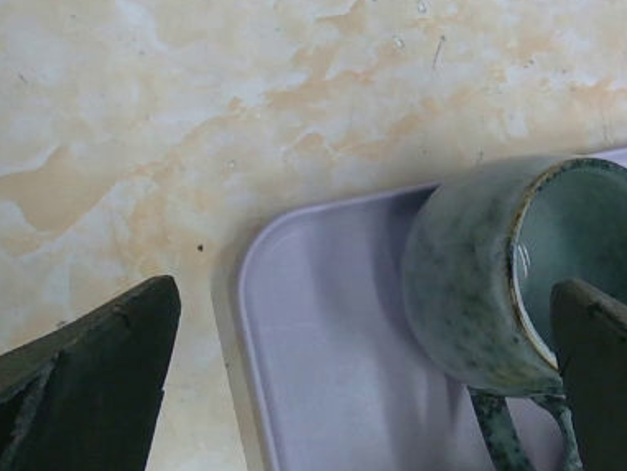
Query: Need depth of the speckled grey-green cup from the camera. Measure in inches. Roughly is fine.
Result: 8 inches.
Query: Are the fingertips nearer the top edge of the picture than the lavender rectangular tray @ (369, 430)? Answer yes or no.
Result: Yes.
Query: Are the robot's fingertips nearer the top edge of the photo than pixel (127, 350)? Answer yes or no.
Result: Yes.
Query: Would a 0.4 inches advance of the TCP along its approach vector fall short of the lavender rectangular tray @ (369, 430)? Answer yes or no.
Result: Yes.
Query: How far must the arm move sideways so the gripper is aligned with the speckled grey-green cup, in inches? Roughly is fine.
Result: Right by 2 inches.
